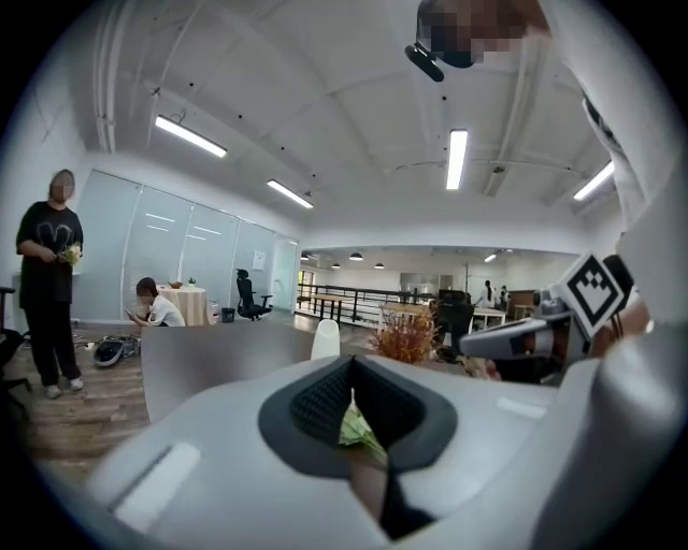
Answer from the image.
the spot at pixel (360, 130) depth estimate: 223.8 centimetres
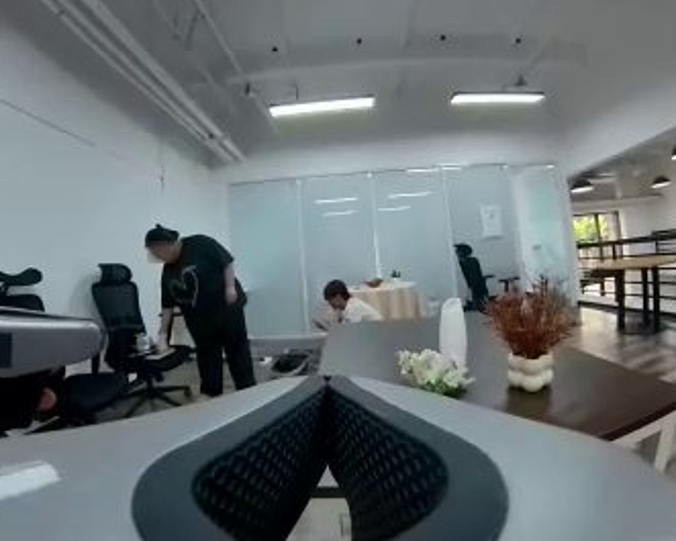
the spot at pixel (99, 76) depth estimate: 193.3 centimetres
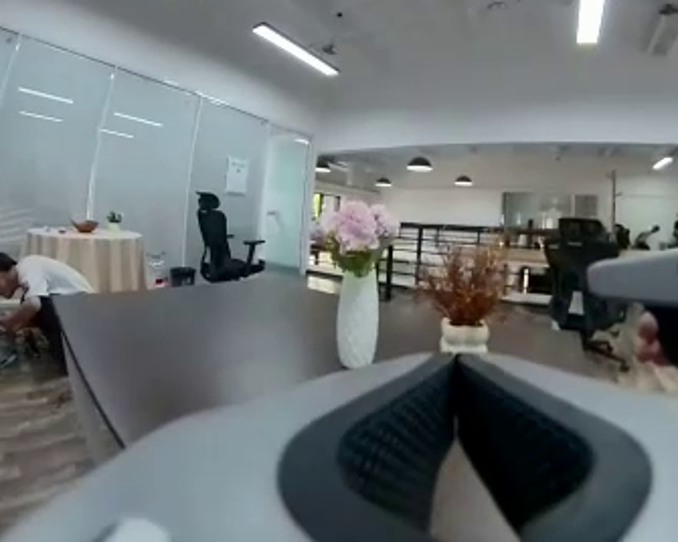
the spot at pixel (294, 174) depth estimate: 484.3 centimetres
